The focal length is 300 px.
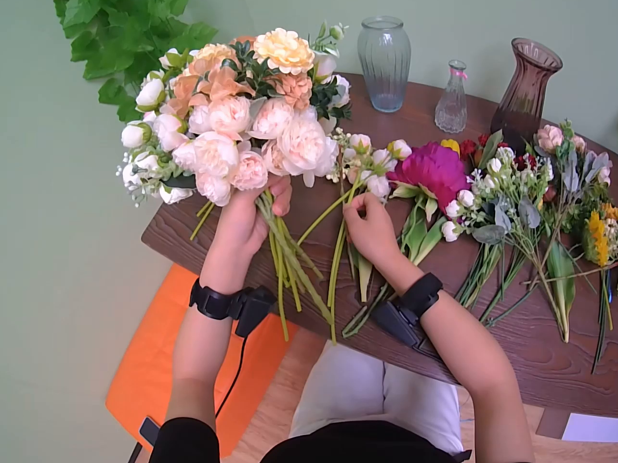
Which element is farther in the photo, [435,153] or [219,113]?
[435,153]

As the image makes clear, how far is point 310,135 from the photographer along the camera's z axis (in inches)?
8.05

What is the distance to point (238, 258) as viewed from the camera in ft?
0.998

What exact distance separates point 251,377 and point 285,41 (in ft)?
3.085

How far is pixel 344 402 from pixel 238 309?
338mm

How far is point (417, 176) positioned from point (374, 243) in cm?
13.2

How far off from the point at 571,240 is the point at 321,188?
1.518 ft

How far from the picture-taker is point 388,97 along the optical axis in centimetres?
53.9

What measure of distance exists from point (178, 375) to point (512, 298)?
0.474 m

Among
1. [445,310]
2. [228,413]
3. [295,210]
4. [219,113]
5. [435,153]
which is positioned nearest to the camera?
[219,113]

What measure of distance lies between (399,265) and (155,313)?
2.561ft

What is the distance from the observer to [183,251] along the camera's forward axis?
52.7 centimetres

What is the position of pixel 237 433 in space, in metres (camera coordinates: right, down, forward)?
(-0.263, 0.774, 0.914)

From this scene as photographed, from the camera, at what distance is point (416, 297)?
324 mm

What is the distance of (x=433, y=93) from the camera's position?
1.897 feet

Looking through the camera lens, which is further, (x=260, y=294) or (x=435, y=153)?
(x=435, y=153)

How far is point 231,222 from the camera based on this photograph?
279mm

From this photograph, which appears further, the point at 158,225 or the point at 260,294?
the point at 158,225

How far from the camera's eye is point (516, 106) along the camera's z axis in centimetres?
39.5

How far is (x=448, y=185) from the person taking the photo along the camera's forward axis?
1.283ft

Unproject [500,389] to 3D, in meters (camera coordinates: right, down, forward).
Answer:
(0.212, 0.175, 0.241)

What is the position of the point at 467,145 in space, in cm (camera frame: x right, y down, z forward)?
(28.6, -15.3, 46.1)

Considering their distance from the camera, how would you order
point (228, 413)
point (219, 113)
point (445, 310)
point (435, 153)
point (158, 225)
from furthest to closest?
point (228, 413), point (158, 225), point (435, 153), point (445, 310), point (219, 113)
